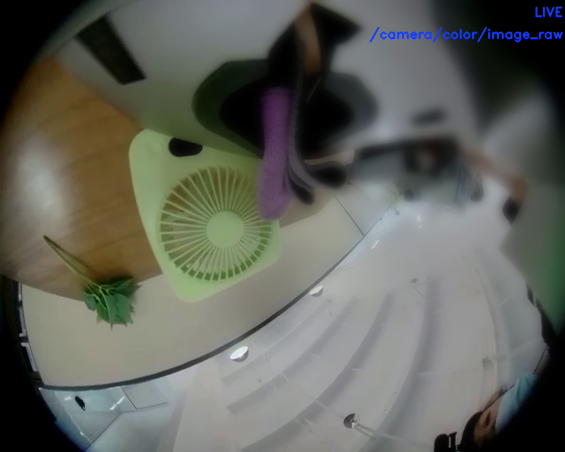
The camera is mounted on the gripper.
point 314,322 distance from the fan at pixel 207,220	5.09 m
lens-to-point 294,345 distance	3.19 m
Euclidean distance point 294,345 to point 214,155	4.82 m
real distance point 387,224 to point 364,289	2.77 m
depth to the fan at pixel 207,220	0.11 m
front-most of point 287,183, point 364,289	point 287,183
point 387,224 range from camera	4.55 m
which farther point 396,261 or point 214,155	point 396,261
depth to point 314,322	3.82 m
